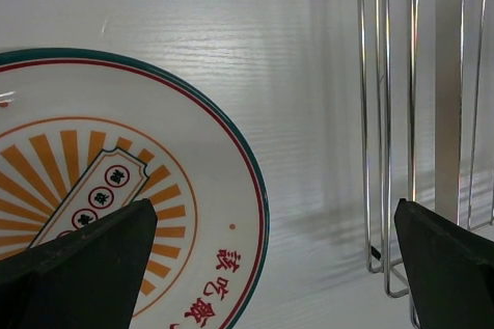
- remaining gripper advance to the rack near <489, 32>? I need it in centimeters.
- That'd be 19.7 centimeters.
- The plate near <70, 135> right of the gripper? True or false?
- False
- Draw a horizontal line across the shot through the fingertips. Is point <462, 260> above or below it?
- In the shot, point <462, 260> is below the fingertips.
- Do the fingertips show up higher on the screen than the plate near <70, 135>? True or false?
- False.
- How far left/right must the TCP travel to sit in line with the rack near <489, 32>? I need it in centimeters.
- 16.5 centimeters right or so.
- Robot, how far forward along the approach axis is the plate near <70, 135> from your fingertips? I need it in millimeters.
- 55 millimeters ahead.
